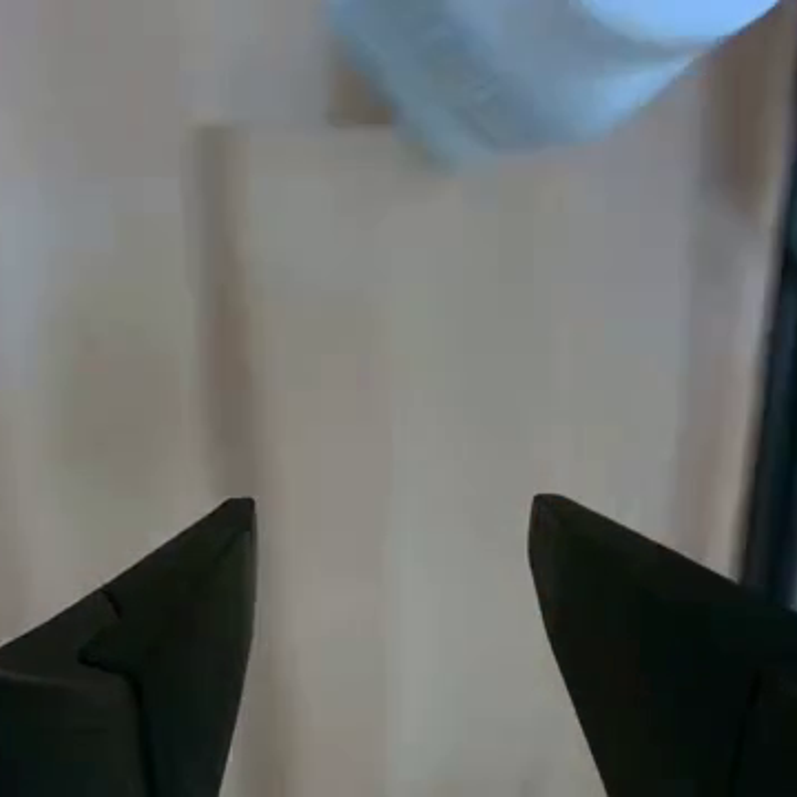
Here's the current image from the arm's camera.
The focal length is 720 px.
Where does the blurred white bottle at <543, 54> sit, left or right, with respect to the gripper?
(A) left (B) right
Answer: (B) right
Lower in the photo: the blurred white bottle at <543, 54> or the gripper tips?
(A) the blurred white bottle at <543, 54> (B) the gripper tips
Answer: (B) the gripper tips
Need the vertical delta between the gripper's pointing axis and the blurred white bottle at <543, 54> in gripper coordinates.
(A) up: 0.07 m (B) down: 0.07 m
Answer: (A) up: 0.07 m
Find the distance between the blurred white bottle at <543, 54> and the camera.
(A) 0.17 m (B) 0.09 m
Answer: (B) 0.09 m
